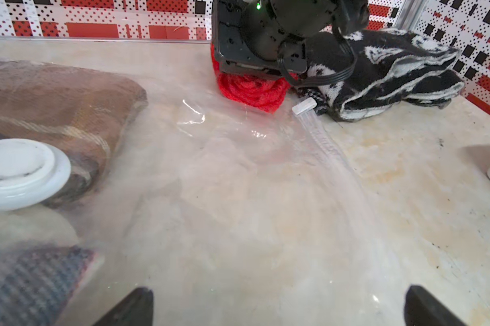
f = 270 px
(1) Should a gripper that must stay clear of the round white valve at (4, 173) avoid moving left from the small white zip slider at (304, 104), as seen by the camera?
Solution: yes
(2) If the small white zip slider at (304, 104) slides left in the image, does the sideways gap between it and the round white valve at (4, 173) get smaller?
Solution: yes
